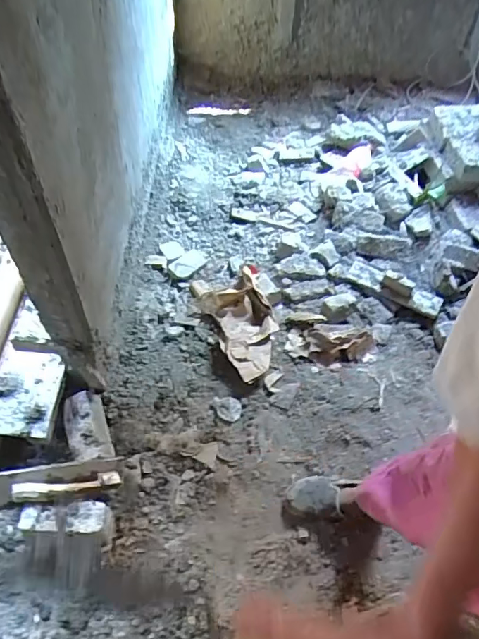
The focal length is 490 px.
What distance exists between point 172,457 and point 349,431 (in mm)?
530

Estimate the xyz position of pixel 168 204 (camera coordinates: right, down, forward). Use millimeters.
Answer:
(-299, -483, 2061)

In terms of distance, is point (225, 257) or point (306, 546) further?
point (225, 257)

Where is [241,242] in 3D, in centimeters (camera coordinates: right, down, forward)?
(1.0, -31.2, 199.5)

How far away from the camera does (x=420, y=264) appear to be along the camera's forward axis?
6.200ft

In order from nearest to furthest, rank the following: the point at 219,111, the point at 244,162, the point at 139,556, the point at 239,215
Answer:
the point at 139,556 < the point at 239,215 < the point at 244,162 < the point at 219,111

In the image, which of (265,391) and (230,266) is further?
(230,266)

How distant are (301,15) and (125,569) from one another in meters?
2.422

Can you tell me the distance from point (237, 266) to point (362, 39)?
4.795 feet

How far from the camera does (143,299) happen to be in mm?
1716

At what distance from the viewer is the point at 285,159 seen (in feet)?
7.530

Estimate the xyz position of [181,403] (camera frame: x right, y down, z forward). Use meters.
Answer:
(-0.175, 0.251, 1.469)

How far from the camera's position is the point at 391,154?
7.202 ft

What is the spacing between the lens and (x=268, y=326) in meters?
1.687

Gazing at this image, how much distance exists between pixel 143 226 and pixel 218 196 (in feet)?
1.287

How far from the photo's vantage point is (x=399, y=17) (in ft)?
7.926

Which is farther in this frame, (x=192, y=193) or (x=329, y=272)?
(x=192, y=193)

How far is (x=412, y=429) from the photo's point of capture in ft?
4.847

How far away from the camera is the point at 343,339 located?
64.25 inches

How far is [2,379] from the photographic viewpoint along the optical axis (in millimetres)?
1325

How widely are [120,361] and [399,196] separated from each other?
1.341 meters

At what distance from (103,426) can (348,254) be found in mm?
1131

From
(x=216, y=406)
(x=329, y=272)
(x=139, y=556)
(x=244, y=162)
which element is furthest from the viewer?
(x=244, y=162)
